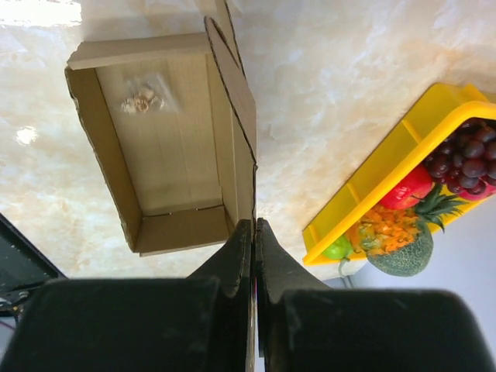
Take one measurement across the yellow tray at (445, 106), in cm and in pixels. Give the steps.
True span: about 34.2 cm
Edge pixels: (305, 246), (477, 90)
Span in pixels = sqrt((477 - 305)^2 + (246 - 90)^2) = 232 px
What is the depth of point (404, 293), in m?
0.033
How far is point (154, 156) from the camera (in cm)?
29.0
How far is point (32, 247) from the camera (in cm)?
41.6
